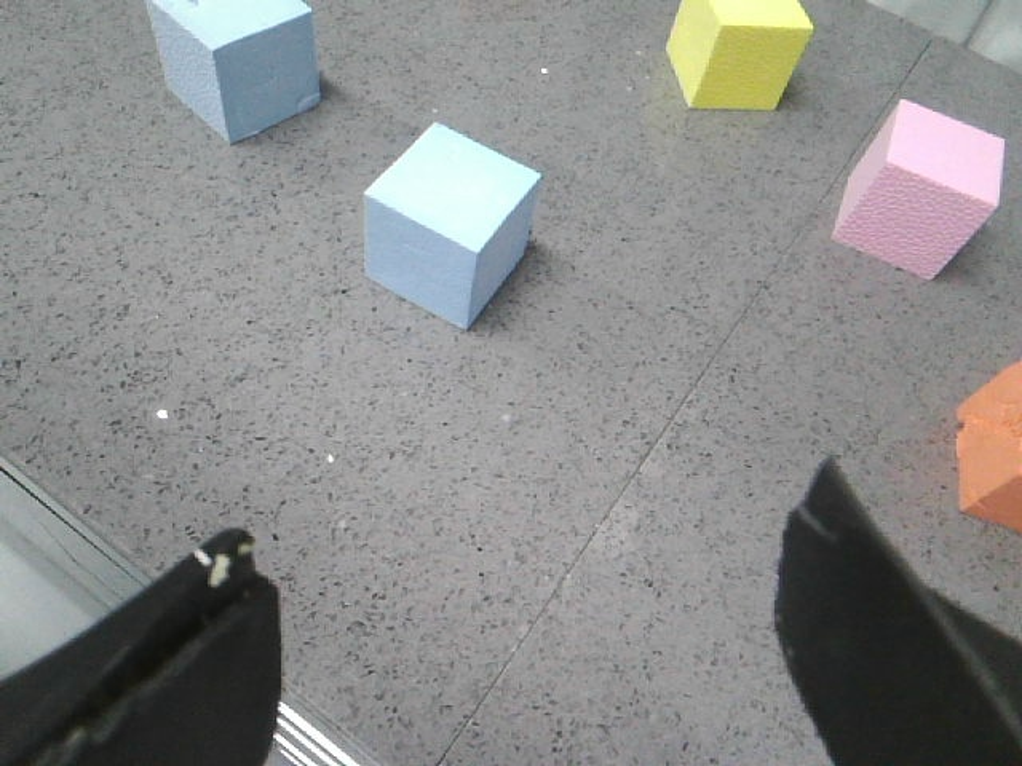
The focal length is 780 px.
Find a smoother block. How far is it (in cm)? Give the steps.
Pixel: (451, 224)
Opposite edges: (405, 297), (485, 147)
Apparent span = √((485 - 405)² + (297 - 147)²) = 170 px
Real span ≈ 8.1 cm
Distance from the camera = focal length · real span / apparent span = 780 · 8.1 / 170 = 37.2 cm
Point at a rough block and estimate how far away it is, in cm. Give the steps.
Pixel: (233, 63)
Opposite edges: (163, 72), (318, 72)
Apparent span = 318 - 163 = 155 px
Real span ≈ 8.4 cm
Distance from the camera = focal length · real span / apparent span = 780 · 8.4 / 155 = 42.3 cm
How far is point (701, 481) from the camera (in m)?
0.355
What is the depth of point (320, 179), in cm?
42.9
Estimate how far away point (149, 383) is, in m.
0.345
